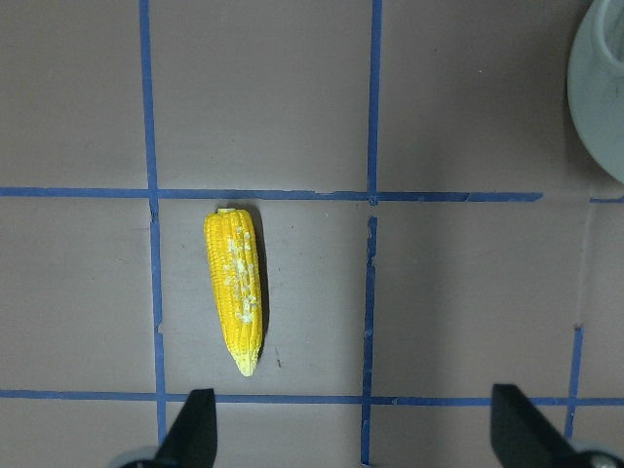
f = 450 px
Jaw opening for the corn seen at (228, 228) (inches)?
2.0 in
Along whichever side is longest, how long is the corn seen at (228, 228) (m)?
0.190 m
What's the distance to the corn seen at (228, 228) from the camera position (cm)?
46.6 cm
